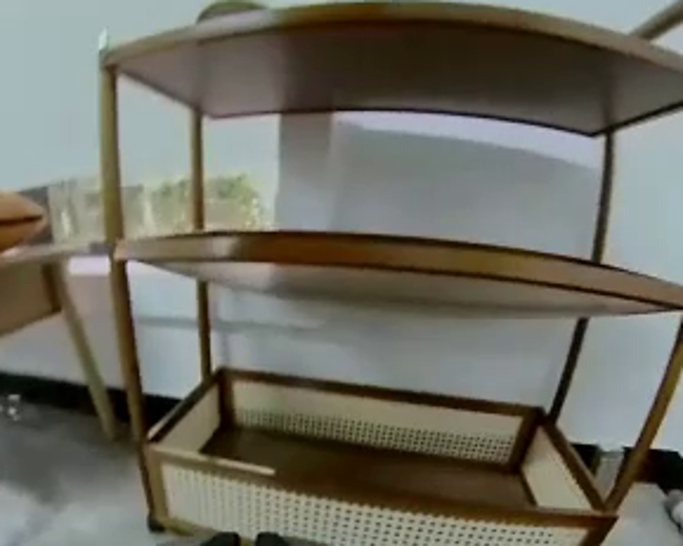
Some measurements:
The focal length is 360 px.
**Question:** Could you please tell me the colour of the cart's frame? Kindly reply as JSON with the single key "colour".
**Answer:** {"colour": "brown"}

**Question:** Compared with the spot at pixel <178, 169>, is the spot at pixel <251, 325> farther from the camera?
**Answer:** nope

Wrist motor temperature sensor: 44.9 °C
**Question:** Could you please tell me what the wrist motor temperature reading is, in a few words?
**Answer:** It is 44.9 °C.

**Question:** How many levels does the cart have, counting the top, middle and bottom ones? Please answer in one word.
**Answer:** Three

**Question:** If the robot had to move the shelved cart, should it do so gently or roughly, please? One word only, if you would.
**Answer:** Gently

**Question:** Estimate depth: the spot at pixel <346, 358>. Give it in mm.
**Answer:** Somewhere near 669mm.

